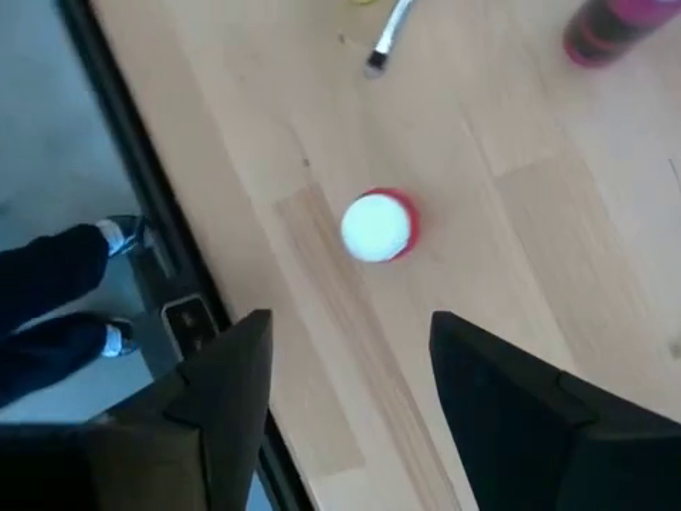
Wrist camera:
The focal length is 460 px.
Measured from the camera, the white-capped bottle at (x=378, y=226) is 0.185 m away.
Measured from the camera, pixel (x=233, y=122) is 0.299 m away.
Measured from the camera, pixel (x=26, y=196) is 1.317 m away.
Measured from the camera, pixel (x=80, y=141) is 1.261 m away.
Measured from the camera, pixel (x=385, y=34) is 0.267 m away.
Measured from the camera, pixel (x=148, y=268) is 0.286 m away.
